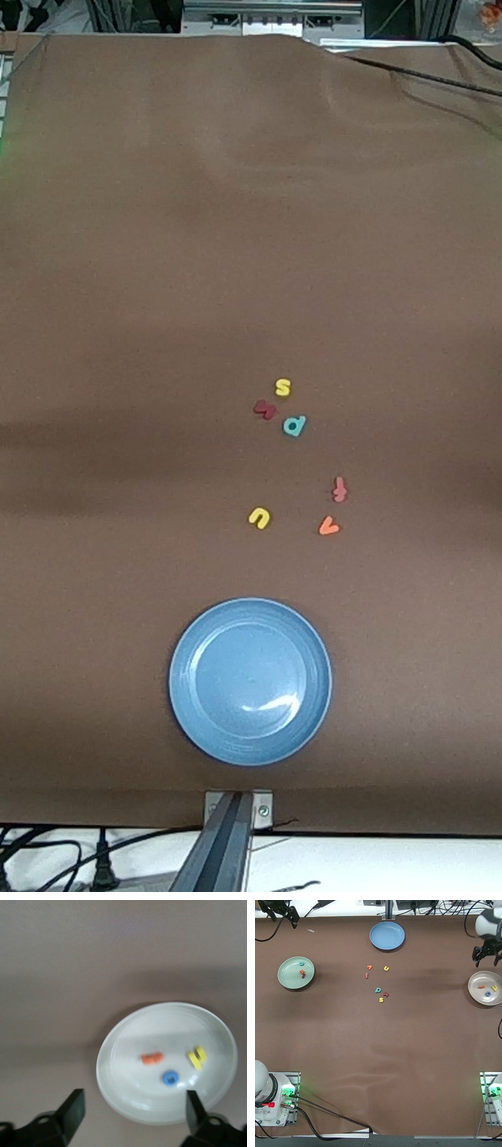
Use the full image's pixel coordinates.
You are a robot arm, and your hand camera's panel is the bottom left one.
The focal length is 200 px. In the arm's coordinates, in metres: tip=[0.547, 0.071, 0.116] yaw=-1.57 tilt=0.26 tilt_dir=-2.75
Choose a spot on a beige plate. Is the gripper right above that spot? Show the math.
Beige plate: at (159, 1023)
Where the gripper would land: (132, 1036)
Offset right in the image: about 0.038 m
Offset up in the image: about 0.017 m
Image right, in the arm's axes = (cos(yaw), sin(yaw)) = (cos(-1.57), sin(-1.57)) = (0.001, -1.000)
Image up, in the arm's axes = (-sin(yaw), cos(yaw)) = (1.000, 0.001)
Move = offset right * image right + offset up * image up = 0.038 * (0.001, -1.000) + 0.017 * (1.000, 0.001) = (0.017, -0.038) m
New position = tip + move = (0.547, 0.071) + (0.017, -0.038) = (0.564, 0.033) m
Distance to move = sqrt(0.017^2 + (-0.038)^2) = 0.042 m
Lined up (within 0.02 m)? 0.042 >= 0.02, so no
